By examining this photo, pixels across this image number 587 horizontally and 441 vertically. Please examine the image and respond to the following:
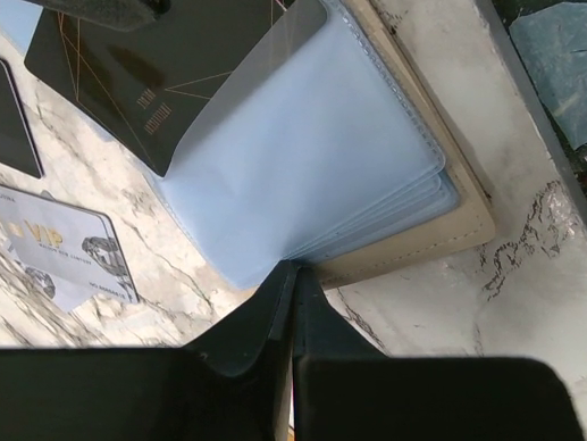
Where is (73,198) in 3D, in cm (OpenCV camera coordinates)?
(-10.0, -1.0, 20.5)

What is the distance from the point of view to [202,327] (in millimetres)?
212

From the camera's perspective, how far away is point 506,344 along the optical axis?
0.13m

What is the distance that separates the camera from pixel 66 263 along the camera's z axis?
23.8cm

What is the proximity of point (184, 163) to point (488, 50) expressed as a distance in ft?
0.32

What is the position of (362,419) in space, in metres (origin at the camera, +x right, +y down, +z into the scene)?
(0.005, 0.014, 0.030)

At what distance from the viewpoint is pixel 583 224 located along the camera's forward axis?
10.5 centimetres

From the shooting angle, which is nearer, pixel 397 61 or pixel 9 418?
pixel 9 418

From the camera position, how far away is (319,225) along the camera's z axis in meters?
0.13

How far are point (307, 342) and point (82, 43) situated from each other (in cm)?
10.9

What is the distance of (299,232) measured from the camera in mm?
139

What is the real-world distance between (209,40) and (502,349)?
0.410 feet

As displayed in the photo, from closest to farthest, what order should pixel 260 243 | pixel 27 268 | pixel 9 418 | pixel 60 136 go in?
1. pixel 9 418
2. pixel 260 243
3. pixel 60 136
4. pixel 27 268

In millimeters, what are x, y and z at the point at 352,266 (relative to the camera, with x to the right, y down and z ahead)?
(19, 14, 139)

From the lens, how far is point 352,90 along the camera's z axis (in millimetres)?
108

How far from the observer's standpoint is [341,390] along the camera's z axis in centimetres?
3.2

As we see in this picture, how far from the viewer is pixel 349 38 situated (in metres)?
0.10

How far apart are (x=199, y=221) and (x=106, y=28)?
6.6 centimetres

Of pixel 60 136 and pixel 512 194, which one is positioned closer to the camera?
pixel 512 194

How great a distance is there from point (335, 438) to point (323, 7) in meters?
0.10

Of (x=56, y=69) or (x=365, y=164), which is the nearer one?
(x=365, y=164)

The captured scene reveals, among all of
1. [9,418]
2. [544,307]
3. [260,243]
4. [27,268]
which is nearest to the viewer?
[9,418]

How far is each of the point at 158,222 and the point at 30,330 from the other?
0.21 m
